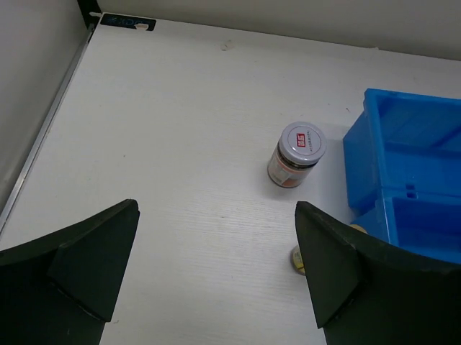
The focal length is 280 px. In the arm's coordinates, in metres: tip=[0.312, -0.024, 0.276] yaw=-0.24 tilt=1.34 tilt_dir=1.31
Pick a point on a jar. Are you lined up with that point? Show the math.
Jar: at (301, 146)
Where the gripper would land if it went straight down: (205, 272)
Offset right in the picture: about 0.118 m
Offset up in the picture: about 0.145 m
Picture right, in the arm's axes = (cos(yaw), sin(yaw)) = (cos(-0.24), sin(-0.24)) = (0.971, -0.238)
Picture up, in the arm's axes = (-sin(yaw), cos(yaw)) = (0.238, 0.971)
Move = offset right * picture right + offset up * picture up = 0.118 * (0.971, -0.238) + 0.145 * (0.238, 0.971) = (0.149, 0.113) m
New position = tip + move = (0.312, -0.024) + (0.149, 0.113) = (0.461, 0.089) m
Length of the move = sqrt(0.149^2 + 0.113^2) = 0.187 m
Lined up (within 0.02 m)? 0.187 >= 0.02, so no
